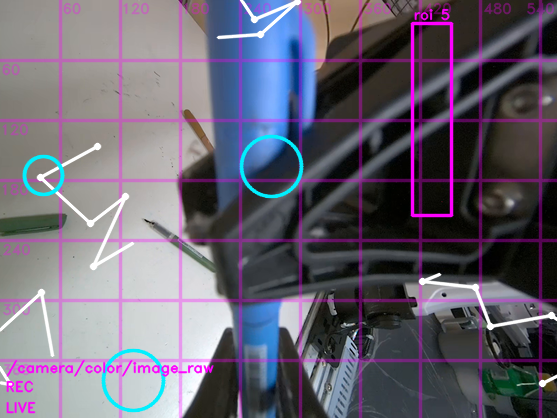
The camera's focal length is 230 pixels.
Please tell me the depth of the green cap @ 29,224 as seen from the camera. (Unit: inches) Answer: 8.9 inches
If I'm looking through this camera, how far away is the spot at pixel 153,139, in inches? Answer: 14.6 inches
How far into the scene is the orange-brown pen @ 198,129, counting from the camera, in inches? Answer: 16.9 inches
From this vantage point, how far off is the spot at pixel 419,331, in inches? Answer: 24.8 inches
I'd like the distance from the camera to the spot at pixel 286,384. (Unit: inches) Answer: 2.6 inches
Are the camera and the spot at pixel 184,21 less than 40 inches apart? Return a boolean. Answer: True
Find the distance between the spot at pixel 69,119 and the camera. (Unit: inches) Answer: 11.8 inches
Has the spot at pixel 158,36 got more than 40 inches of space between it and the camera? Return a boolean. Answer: False
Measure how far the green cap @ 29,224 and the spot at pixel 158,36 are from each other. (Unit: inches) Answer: 17.4 inches
